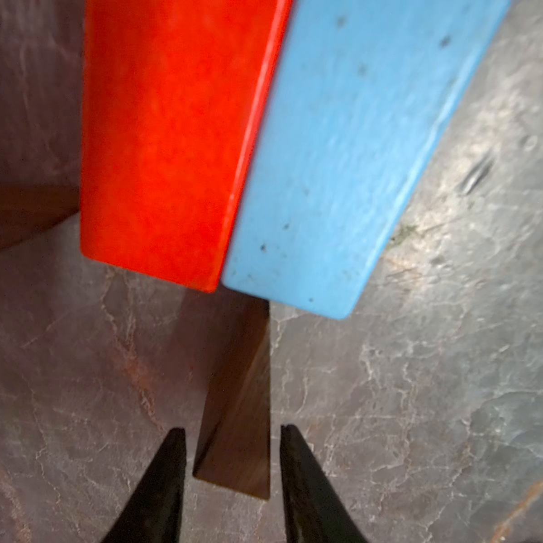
In the gripper's frame, the red-and-blue cube at [178, 141] sits relative to its pointing line, up or down, at 0.083 m up.
To be in line with the red-and-blue cube at [178, 141], the fingertips should slide 0.009 m left.
Seen from the camera, the red-and-blue cube at [178, 141] lies at a depth of 0.051 m.
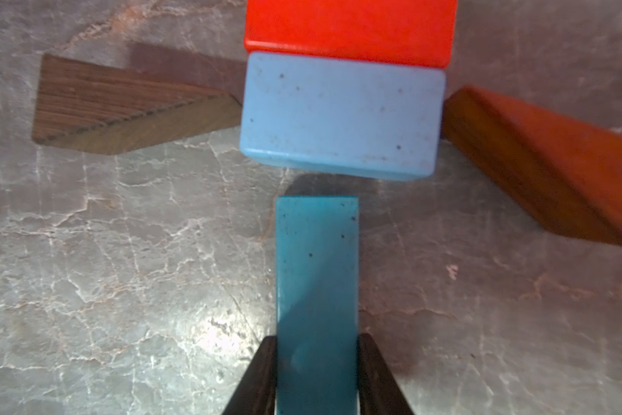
In the gripper's frame, the blue bar at [316, 260] sits relative to its pointing line, up or down, at 0.030 m up.
To be in line with the orange-brown wedge at [558, 164], the fingertips should slide 0.067 m right.
Seen from the camera, the blue bar at [316, 260] lies at a depth of 0.092 m.
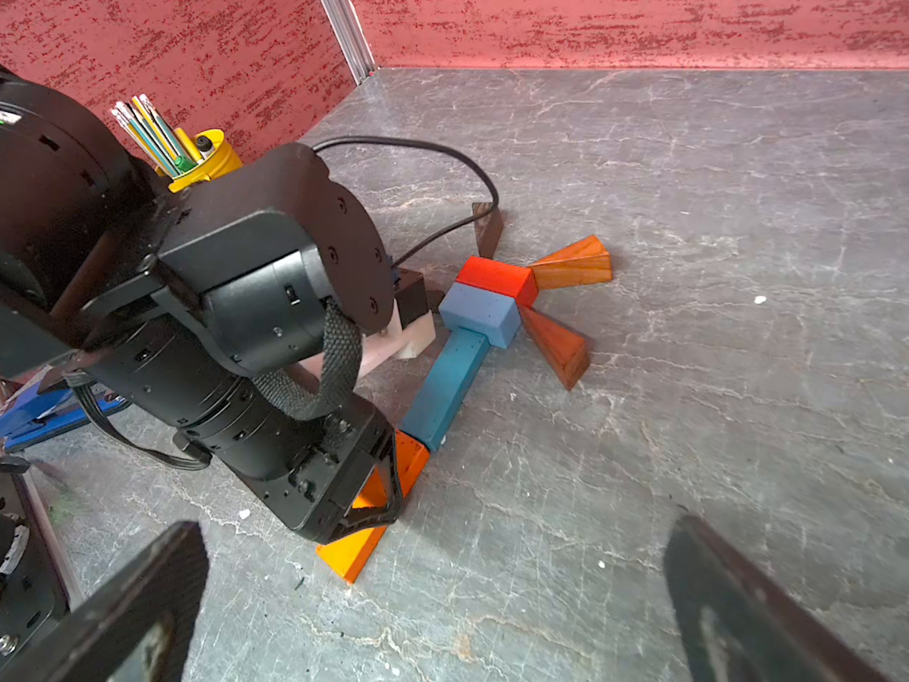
To be in line with the brown wedges at [555, 347], the fingertips should slide 0.086 m right.
Seen from the camera, the brown wedges at [555, 347] lies at a depth of 0.331 m.
